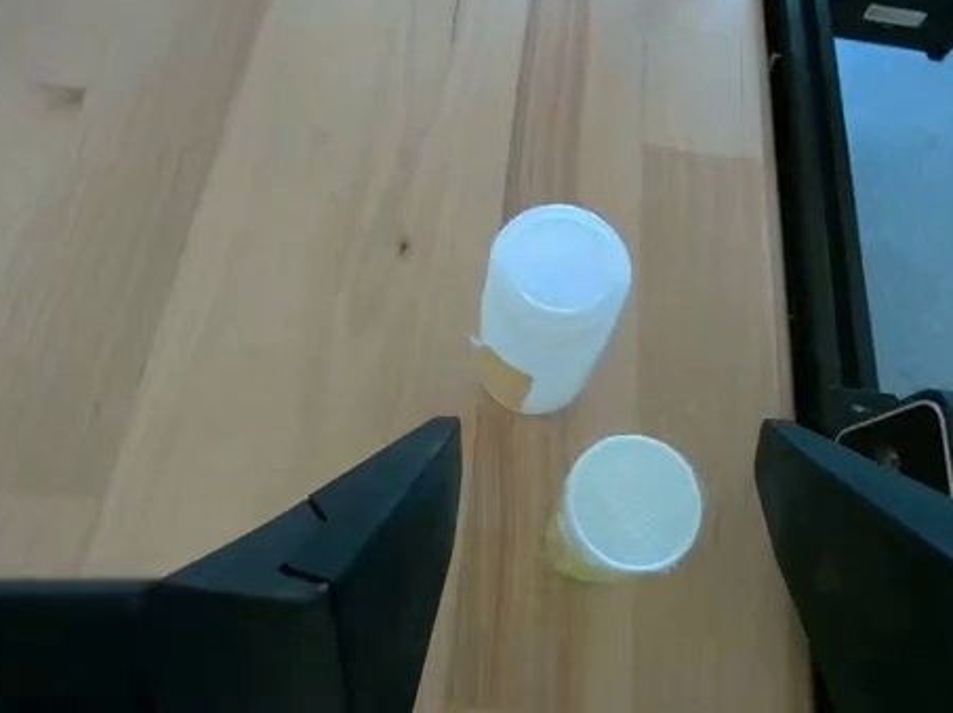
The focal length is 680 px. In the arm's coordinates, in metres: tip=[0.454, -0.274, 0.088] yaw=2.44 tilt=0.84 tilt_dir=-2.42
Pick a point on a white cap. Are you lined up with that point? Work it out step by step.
White cap: at (632, 512)
Where the gripper would land, going straight down: (580, 497)
Gap right in the image ≈ 0.010 m
Gap up in the image ≈ -0.003 m
Image right, in the arm's axes = (cos(yaw), sin(yaw)) = (cos(2.44), sin(2.44)) = (-0.764, 0.645)
Image up, in the arm's axes = (-sin(yaw), cos(yaw)) = (-0.645, -0.764)
Move = gap right · image right + gap up · image up = 0.010 · (-0.764, 0.645) + (-0.003) · (-0.645, -0.764) = (-0.006, 0.009) m
Target = tip + move = (0.454, -0.274) + (-0.006, 0.009) = (0.448, -0.265) m
Length of the move = √((-0.006)² + 0.009²) = 0.011 m
Lined up (within 0.02 m)? 0.011 < 0.02, so yes
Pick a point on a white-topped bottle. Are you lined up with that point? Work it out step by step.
White-topped bottle: at (556, 280)
Where the gripper would land, going straight down: (580, 497)
Gap right in the image ≈ -0.004 m
Gap up in the image ≈ 0.046 m
Image right, in the arm's axes = (cos(yaw), sin(yaw)) = (cos(2.44), sin(2.44)) = (-0.764, 0.645)
Image up, in the arm's axes = (-sin(yaw), cos(yaw)) = (-0.645, -0.764)
Move = gap right · image right + gap up · image up = -0.004 · (-0.764, 0.645) + 0.046 · (-0.645, -0.764) = (-0.027, -0.038) m
Target = tip + move = (0.454, -0.274) + (-0.027, -0.038) = (0.427, -0.312) m
Length of the move = √((-0.027)² + (-0.038)²) = 0.047 m
Lined up (within 0.02 m)? 0.047 ≥ 0.02, so no
